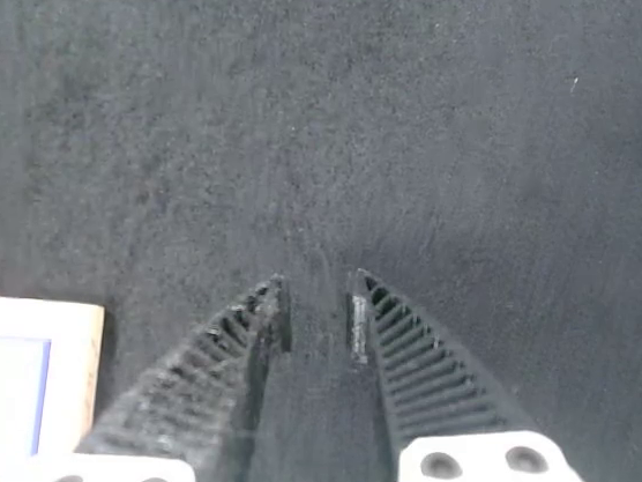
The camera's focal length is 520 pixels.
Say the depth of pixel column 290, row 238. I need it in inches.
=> 6.2 inches
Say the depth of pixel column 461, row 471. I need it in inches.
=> 3.1 inches
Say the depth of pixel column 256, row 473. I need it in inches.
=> 6.0 inches
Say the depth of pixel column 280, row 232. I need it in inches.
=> 6.2 inches
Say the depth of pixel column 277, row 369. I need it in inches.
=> 6.1 inches
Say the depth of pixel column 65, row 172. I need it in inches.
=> 6.3 inches
